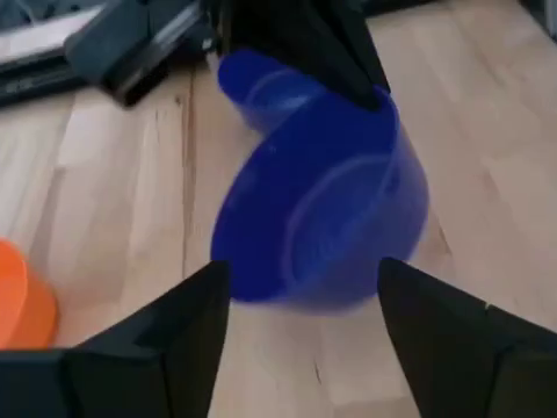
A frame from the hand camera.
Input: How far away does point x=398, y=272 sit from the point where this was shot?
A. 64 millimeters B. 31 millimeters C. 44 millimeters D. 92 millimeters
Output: D
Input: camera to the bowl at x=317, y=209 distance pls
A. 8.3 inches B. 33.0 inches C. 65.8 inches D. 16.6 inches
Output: A
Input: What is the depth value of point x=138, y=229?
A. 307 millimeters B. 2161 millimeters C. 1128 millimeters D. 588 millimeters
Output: A
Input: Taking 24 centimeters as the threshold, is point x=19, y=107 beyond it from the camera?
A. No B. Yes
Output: B
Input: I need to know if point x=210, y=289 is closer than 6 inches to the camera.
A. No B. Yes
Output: B
